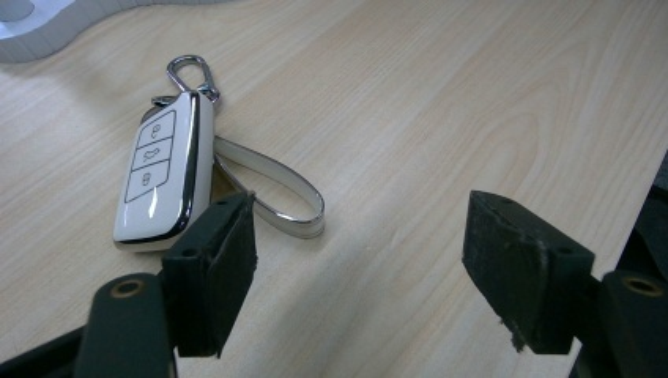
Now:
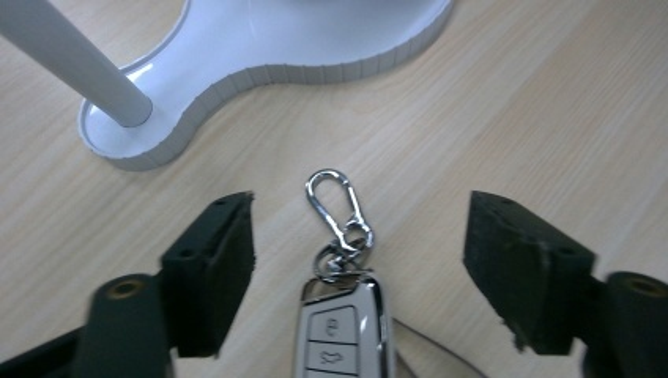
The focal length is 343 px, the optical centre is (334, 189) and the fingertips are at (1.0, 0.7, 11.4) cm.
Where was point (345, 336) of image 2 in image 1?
[164, 133]
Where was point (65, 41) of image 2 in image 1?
out of view
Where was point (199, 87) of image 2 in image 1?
out of view
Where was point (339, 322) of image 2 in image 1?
[161, 125]
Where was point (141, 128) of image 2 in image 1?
[19, 22]
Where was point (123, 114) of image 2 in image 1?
out of view
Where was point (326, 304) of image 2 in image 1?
[155, 116]
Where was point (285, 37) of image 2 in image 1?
out of view
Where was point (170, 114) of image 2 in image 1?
[50, 11]
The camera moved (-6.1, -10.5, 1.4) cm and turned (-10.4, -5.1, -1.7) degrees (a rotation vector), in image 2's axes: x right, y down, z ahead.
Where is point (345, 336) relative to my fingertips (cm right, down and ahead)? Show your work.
Same point in image 1: (164, 133)
Lens distortion: small
With the camera's turn undone = (164, 133) rotated by (10.4, 5.1, 1.7) degrees = (196, 65)
Parallax in y = 65 - 336 = -271 px
Pixels from centre = 65 - 189 = -124 px
Depth = (focal length * move down - pixels from centre * move ahead) / parallax = (343 * (-10.5) - (-124) * 1.4) / (-271) = (-3601.5 - (-173.6)) / (-271) = -3427.9 / (-271) = 12.6 cm
Right of the camera = (x - centre x) * depth / focal length = (345 - 334) * 12.6 / 343 = 0.4 cm
Down from the camera = (y - centre y) * depth / focal length = (336 - 189) * 12.6 / 343 = 5.4 cm
From the fingertips = (right, down, depth) - fingertips = (0.4, 5.4, 12.6) - (1.0, 0.7, 11.4) = (-0.6, 4.7, 1.2) cm
Between the fingers? no
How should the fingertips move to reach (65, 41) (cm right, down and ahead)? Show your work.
Same point in image 1: out of view, so can't triangulate
Estimated depth ≈ 12.8 cm
Right of the camera = (x - centre x) * depth / focal length = (65 - 334) * 12.8 / 343 = -10.0 cm
Down from the camera = (y - centre y) * depth / focal length = (41 - 189) * 12.8 / 343 = -5.5 cm
From the fingertips = (right, down, depth) - fingertips = (-10.0, -5.5, 12.8) - (1.0, 0.7, 11.4) = (-11.0, -6.2, 1.4) cm
Between the fingers? no
